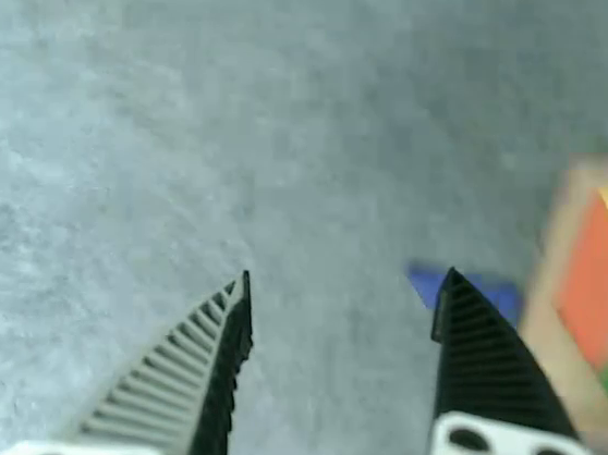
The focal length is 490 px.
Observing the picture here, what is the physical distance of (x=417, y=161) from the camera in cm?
19.2

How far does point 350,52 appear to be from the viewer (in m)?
0.186

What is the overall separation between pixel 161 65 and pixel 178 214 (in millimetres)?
58

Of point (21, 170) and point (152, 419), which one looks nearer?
point (152, 419)

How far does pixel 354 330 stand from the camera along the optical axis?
208 millimetres

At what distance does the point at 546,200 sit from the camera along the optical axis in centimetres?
19.4

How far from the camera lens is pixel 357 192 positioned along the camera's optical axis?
0.639ft

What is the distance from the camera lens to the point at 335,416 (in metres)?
0.217

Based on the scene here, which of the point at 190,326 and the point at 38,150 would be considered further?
the point at 38,150

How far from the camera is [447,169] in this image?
192mm

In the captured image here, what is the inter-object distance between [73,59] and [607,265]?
8.74 inches

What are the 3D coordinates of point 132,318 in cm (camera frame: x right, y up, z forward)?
(-7.3, -3.9, 21.1)

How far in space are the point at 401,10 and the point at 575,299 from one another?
13.2 cm

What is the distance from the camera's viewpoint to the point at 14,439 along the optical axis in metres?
0.226

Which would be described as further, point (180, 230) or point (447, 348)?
point (180, 230)

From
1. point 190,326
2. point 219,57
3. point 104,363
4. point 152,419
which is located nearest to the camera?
point 152,419

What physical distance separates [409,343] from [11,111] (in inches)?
7.30

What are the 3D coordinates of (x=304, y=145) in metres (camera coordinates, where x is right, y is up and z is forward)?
(0.000, 0.032, 0.192)

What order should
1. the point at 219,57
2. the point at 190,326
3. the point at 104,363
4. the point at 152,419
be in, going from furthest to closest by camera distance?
the point at 104,363, the point at 219,57, the point at 190,326, the point at 152,419

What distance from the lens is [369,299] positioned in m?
0.205

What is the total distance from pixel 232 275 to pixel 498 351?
126 millimetres

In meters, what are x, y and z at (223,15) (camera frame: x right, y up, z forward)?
(-0.030, 0.080, 0.185)
